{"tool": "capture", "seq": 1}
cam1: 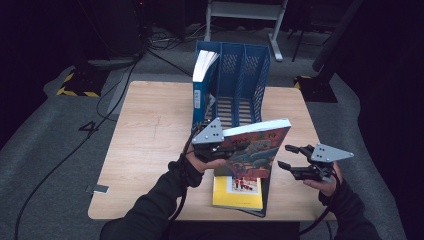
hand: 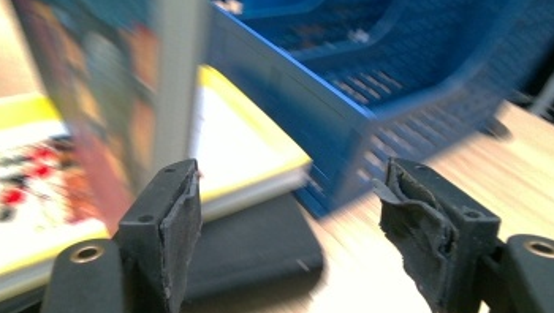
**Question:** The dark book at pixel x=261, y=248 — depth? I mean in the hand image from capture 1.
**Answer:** 18.8cm

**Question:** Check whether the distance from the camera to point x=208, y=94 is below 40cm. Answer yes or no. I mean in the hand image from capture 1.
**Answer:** yes

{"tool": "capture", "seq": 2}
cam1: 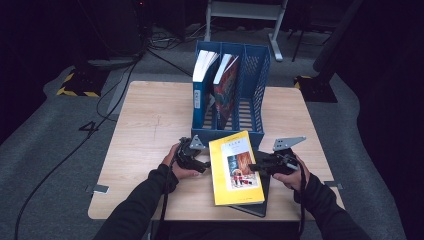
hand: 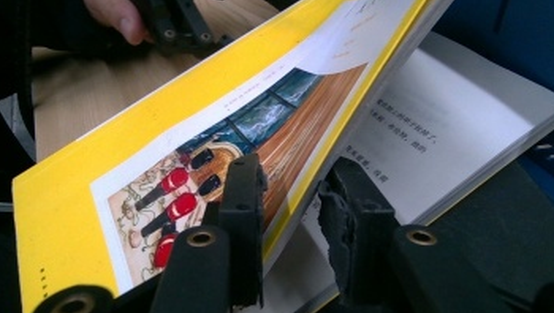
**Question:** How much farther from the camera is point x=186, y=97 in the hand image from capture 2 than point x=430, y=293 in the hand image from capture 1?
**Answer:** 12.1cm

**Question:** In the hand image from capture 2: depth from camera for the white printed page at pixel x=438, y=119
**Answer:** 15.1cm

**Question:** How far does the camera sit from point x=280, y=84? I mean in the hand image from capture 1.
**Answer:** 25.5cm

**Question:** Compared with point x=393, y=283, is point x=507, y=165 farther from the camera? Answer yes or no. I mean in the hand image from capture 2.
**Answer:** yes

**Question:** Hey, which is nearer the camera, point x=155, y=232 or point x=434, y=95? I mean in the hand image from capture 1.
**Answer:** point x=155, y=232

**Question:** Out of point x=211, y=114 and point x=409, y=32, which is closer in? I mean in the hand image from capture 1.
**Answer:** point x=211, y=114

